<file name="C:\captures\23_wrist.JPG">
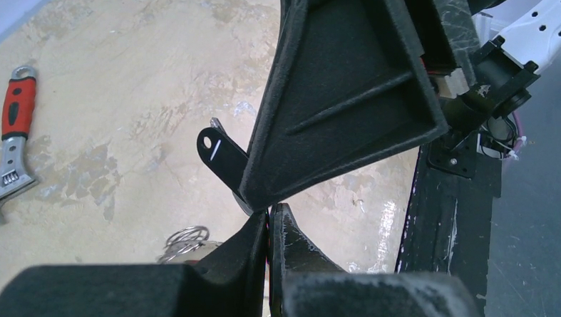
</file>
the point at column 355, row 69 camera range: 11cm.
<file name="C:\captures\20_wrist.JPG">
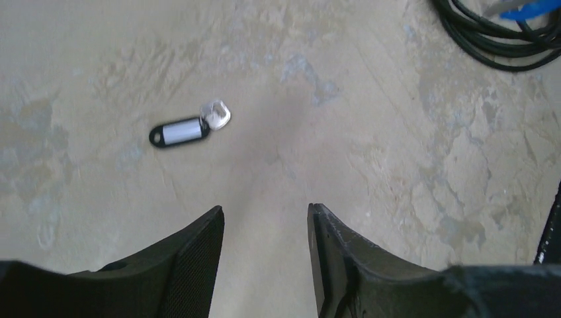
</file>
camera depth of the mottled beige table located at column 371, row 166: 25cm.
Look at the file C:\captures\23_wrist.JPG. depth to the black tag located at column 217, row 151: 15cm.
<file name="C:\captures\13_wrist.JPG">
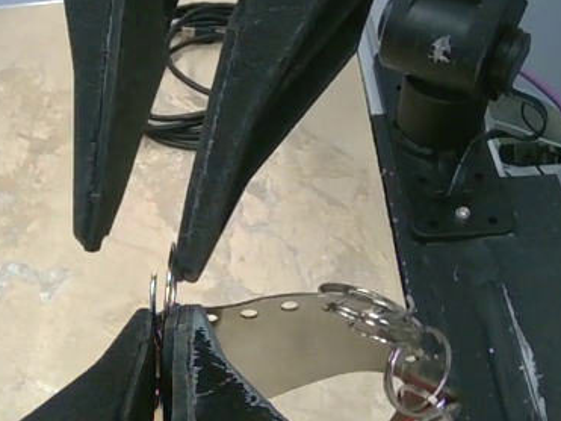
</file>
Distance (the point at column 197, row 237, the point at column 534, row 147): 44cm.
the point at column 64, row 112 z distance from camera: 56cm.
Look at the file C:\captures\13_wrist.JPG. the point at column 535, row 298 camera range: 44cm.
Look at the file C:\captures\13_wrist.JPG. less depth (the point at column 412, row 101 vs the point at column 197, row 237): The point at column 197, row 237.
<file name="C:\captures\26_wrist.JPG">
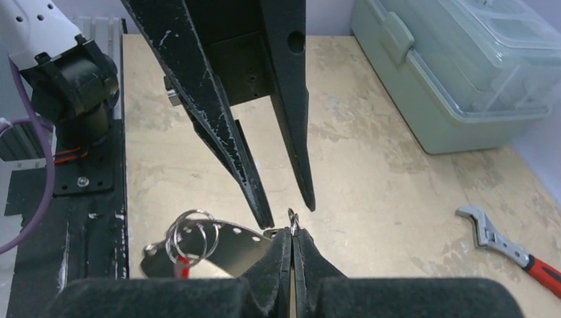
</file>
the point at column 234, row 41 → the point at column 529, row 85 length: 53cm.
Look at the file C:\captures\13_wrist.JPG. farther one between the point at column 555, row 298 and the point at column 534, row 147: The point at column 534, row 147.
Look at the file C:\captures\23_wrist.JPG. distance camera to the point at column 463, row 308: 3cm.
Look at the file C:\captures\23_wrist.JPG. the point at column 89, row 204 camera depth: 40cm.
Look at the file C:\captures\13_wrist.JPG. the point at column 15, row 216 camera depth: 49cm.
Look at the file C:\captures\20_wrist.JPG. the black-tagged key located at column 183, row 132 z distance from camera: 23cm.
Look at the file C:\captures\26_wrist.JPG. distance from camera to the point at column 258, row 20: 15cm.
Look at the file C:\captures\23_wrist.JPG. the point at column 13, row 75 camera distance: 48cm.
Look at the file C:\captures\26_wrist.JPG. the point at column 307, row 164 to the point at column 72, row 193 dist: 40cm.
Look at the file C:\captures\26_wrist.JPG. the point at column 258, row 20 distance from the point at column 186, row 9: 3cm.
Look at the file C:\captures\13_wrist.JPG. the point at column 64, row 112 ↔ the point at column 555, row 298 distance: 42cm.
